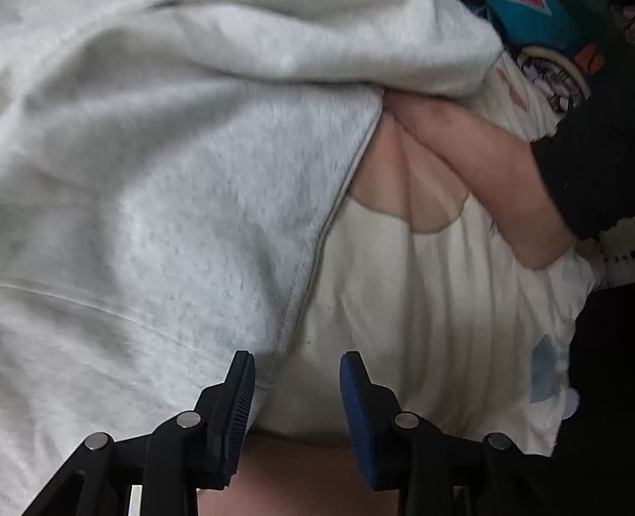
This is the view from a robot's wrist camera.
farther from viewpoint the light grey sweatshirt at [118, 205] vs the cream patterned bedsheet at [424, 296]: cream patterned bedsheet
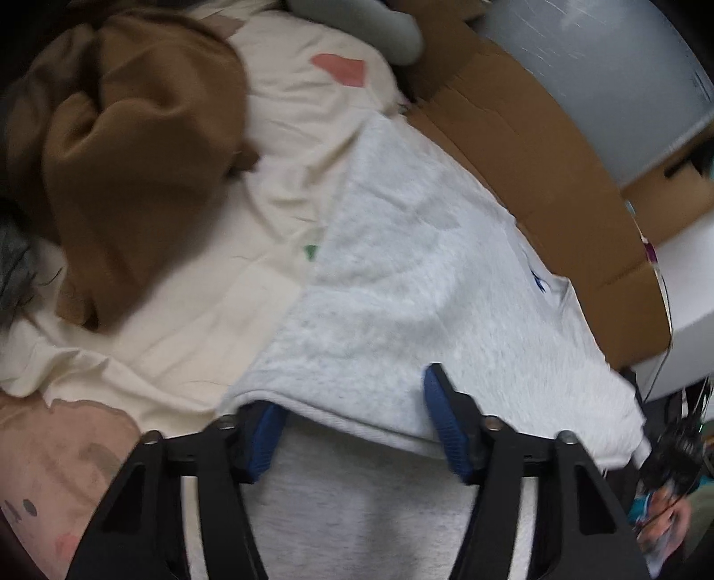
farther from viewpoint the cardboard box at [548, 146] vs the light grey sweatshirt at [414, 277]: cardboard box
